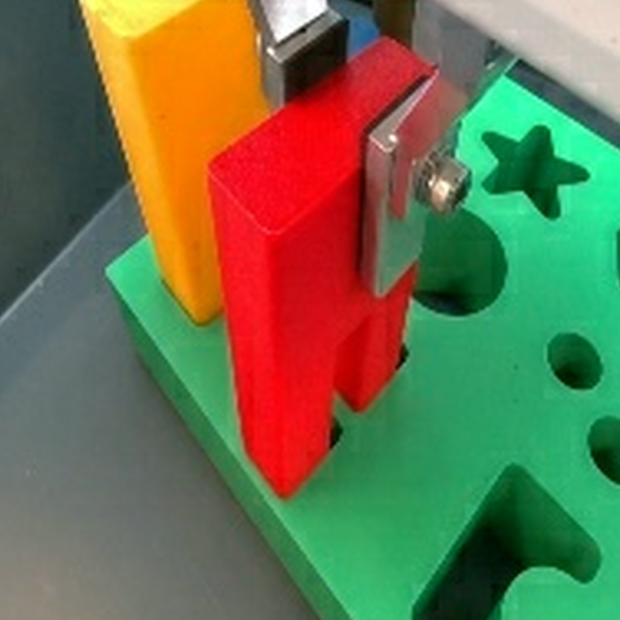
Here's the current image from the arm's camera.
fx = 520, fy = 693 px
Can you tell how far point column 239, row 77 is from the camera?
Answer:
0.178 m
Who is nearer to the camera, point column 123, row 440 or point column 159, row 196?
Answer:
point column 159, row 196
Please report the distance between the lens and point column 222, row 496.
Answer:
0.236 m
